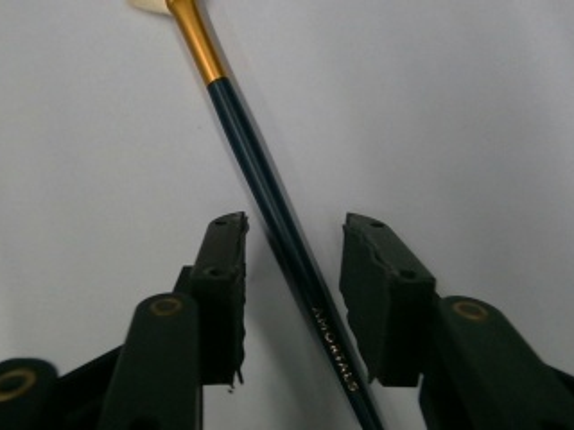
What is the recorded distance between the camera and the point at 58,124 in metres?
0.12

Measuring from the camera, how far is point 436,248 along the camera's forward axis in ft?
0.36

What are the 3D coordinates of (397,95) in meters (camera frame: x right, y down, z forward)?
(0.032, -0.035, 0.117)

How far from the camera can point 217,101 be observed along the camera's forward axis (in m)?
0.11

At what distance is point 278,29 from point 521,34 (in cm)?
7.1

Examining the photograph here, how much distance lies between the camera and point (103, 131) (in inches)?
4.57

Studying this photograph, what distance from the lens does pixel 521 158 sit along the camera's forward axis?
114 millimetres

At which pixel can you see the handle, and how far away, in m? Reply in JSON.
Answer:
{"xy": [271, 205], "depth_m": 0.108}

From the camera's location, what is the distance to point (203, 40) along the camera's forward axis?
11.4 centimetres

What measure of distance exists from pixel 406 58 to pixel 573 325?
86 mm

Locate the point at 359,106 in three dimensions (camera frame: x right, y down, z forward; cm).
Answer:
(2.1, -3.2, 11.6)

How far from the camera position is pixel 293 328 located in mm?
107

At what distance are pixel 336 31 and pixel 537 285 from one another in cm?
9.1

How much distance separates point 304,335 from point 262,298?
1.5cm

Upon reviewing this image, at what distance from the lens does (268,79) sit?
118mm
